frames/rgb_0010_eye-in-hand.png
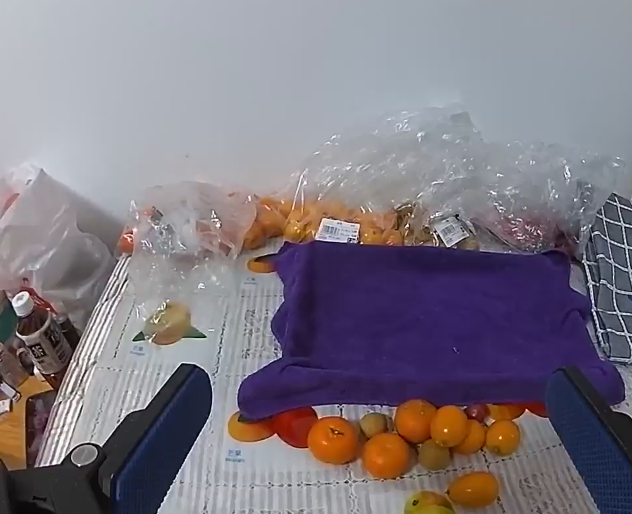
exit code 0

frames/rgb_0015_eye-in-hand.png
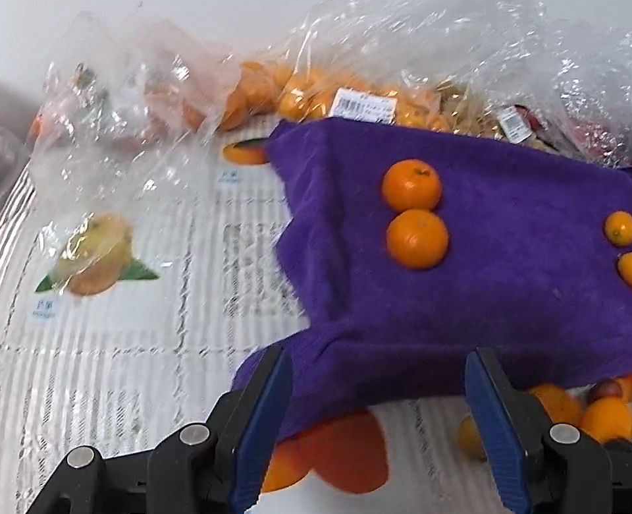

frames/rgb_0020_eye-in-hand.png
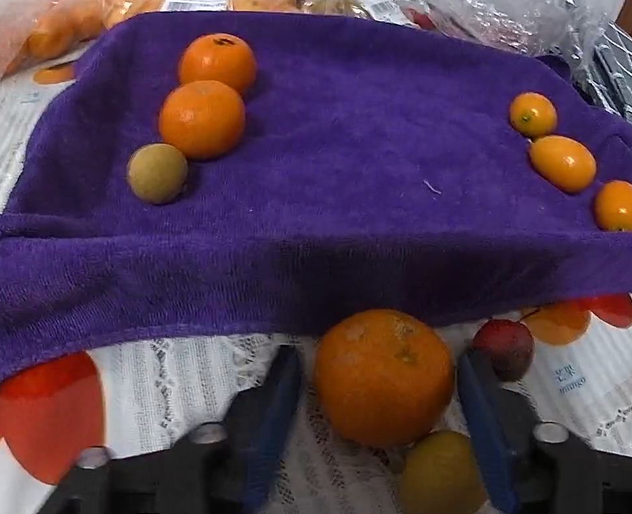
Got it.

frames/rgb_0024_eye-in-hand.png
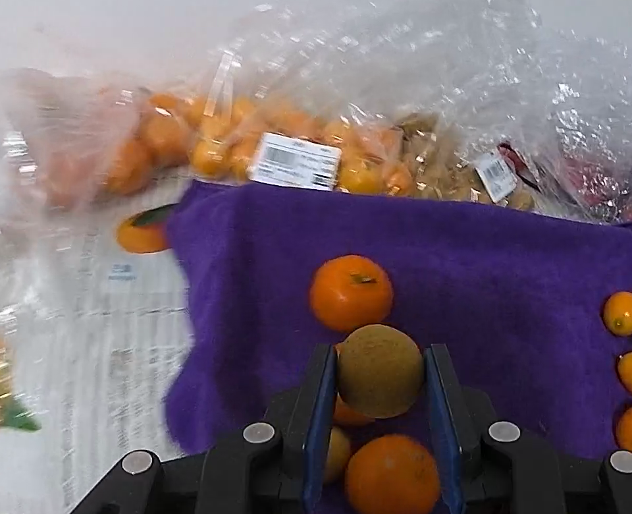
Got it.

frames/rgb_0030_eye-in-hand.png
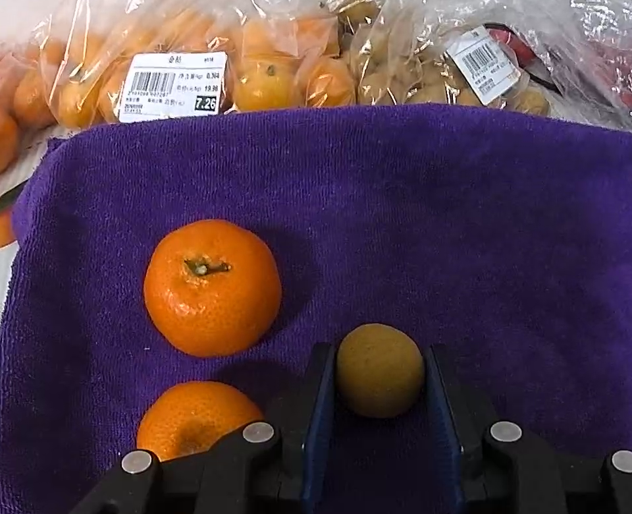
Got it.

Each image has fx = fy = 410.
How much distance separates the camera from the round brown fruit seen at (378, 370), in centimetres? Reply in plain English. In camera coordinates, the round brown fruit seen at (378, 370) has a depth of 10.7 cm.
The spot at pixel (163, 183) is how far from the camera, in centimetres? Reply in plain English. In this image, the depth of the spot at pixel (163, 183) is roughly 14.5 cm.
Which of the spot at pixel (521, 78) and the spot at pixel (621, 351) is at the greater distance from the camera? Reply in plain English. Measured from the camera, the farther of the spot at pixel (521, 78) and the spot at pixel (621, 351) is the spot at pixel (521, 78).
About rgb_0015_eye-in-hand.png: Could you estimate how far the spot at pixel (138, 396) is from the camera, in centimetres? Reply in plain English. The camera sees the spot at pixel (138, 396) at a depth of 19.0 cm.
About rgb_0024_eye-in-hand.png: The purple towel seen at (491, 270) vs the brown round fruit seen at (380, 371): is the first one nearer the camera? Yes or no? No
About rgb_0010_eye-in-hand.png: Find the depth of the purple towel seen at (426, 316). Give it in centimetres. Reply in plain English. The z-distance from the camera to the purple towel seen at (426, 316) is 45.4 cm.
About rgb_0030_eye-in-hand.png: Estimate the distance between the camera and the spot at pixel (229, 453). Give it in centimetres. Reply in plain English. The spot at pixel (229, 453) has a depth from the camera of 7.3 cm.
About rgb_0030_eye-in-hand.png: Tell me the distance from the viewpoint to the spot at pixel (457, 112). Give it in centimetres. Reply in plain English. The distance between the lens and the spot at pixel (457, 112) is 14.8 cm.
